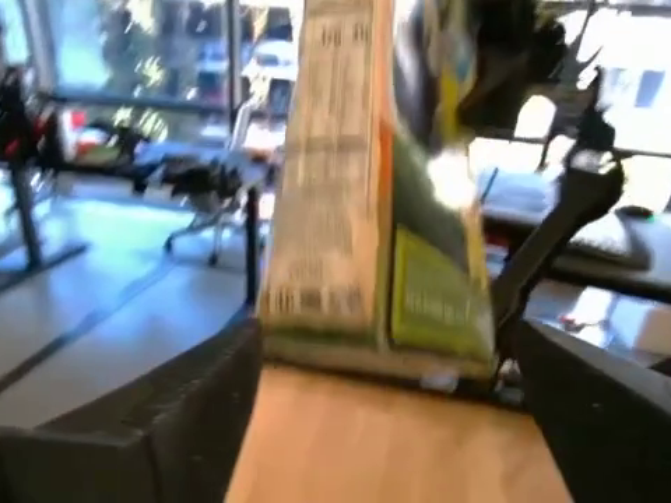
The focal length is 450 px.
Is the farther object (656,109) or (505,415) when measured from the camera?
(656,109)

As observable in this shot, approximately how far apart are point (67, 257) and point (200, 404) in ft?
11.69

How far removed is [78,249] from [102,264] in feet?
1.19

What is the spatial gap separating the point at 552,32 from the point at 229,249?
126.51 inches

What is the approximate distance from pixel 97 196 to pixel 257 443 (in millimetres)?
4170

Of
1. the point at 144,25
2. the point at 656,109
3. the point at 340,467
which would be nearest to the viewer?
the point at 340,467

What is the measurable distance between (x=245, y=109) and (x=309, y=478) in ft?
10.11

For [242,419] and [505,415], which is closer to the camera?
[242,419]

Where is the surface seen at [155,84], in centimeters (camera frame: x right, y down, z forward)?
(-141.0, -131.2, 357.7)

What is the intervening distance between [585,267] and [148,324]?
220.1cm

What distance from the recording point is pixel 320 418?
2.013ft

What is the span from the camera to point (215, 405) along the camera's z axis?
78 millimetres

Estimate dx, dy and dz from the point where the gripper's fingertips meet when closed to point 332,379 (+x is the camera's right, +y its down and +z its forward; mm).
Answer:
(-18, 177, 585)

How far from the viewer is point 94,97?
3.71 metres

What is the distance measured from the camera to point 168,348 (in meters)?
2.30

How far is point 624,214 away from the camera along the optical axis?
1371 mm

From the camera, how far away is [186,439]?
0.222 ft

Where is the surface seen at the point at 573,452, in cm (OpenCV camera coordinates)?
(4.4, 3.7, 8.2)

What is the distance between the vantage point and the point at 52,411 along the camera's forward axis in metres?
1.86

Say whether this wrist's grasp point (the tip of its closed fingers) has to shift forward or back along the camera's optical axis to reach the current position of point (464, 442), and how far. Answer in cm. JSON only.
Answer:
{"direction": "forward", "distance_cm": 48.0}

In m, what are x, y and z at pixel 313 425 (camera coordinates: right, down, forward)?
(-0.029, 0.233, 0.602)

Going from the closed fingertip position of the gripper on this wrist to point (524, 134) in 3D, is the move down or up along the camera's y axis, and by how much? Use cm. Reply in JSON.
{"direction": "up", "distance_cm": 12.1}

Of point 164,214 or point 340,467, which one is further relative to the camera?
point 164,214

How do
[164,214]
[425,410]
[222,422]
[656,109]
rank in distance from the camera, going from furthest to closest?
[164,214] → [656,109] → [425,410] → [222,422]

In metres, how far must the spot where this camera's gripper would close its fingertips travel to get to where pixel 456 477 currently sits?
0.51

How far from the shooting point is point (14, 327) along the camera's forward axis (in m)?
2.37

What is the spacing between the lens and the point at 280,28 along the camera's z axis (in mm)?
3274
